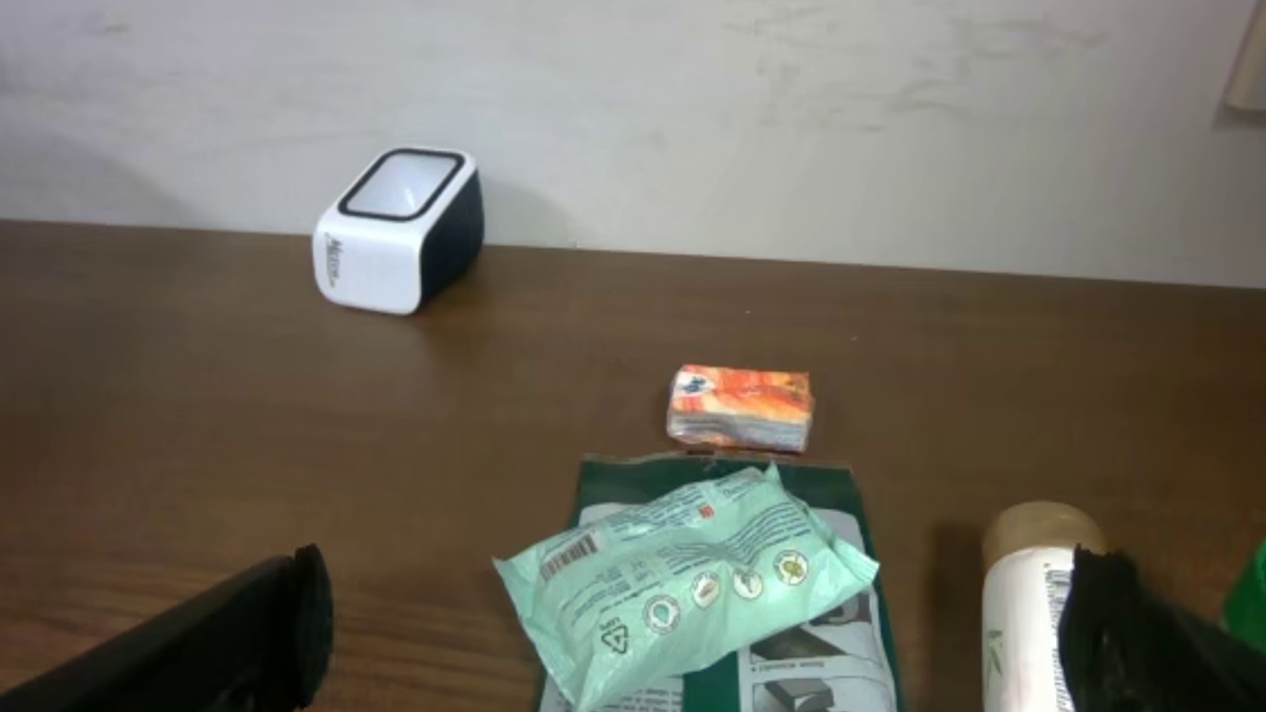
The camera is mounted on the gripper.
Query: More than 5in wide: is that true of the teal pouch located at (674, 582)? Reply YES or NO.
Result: NO
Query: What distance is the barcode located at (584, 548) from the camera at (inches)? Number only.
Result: 11.0
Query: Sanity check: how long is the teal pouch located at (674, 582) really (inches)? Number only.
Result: 4.6
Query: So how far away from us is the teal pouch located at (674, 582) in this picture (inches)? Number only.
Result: 10.2
